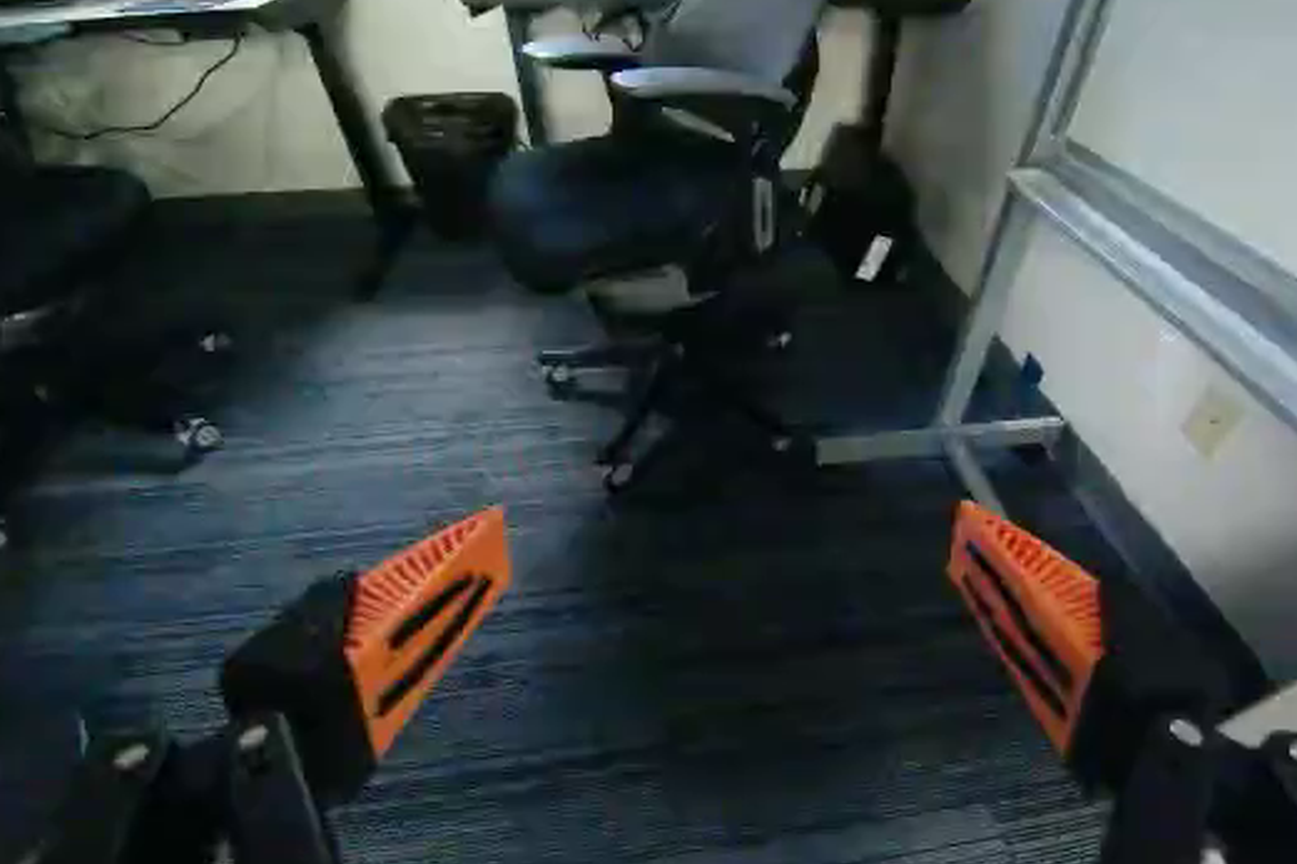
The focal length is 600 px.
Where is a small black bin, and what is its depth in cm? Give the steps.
Position in the image: (451, 158)
Edges: (449, 93), (449, 237)
Size in the image = 237 - 93 = 144 px
Real size ≈ 43.9 cm
Distance = focal length * real size / size in the image = 600 * 43.9 / 144 = 182.9 cm
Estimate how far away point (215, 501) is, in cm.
115.9
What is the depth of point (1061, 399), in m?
1.257
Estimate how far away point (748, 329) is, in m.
1.579
